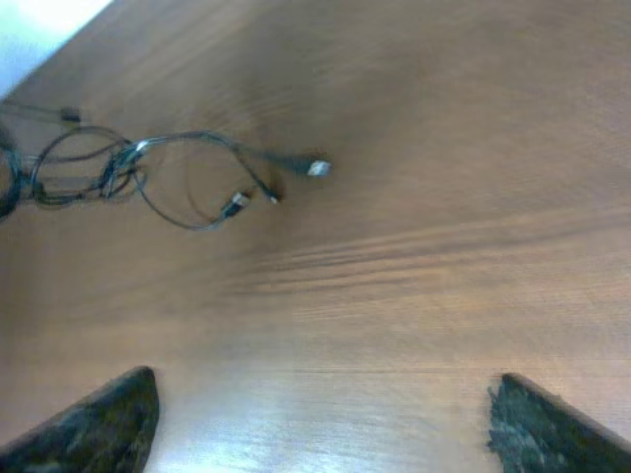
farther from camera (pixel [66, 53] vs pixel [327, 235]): Pixel [66, 53]
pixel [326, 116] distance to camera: 36.7 cm
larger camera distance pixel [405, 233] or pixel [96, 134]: Pixel [96, 134]
